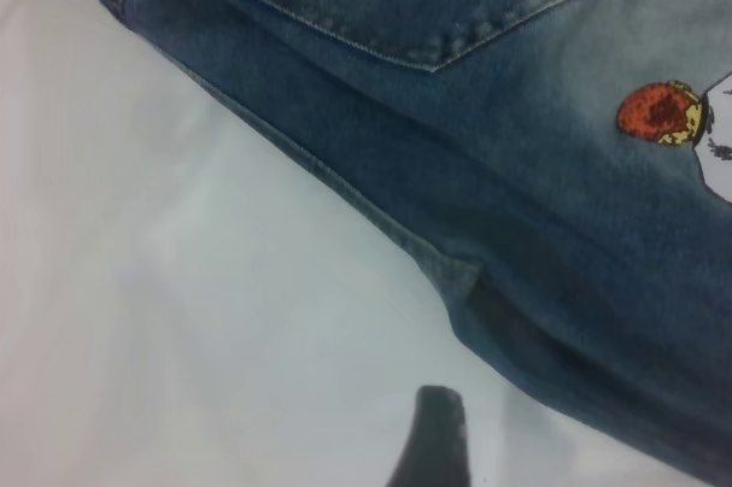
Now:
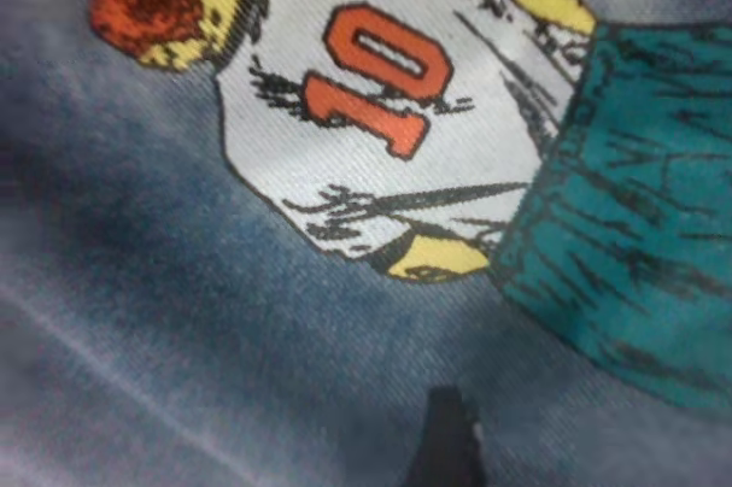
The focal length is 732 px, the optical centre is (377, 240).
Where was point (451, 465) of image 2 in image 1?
on the gripper
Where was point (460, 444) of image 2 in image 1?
on the gripper
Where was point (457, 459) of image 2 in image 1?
on the gripper
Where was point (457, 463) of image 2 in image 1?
on the gripper
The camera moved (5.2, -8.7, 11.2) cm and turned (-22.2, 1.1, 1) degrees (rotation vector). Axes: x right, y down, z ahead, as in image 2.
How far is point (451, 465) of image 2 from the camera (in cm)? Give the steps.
In image 1: it moves with the camera, so can't triangulate
Depth ≈ 9.8 cm
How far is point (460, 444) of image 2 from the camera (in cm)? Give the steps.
In image 1: it moves with the camera, so can't triangulate
Depth ≈ 10.4 cm
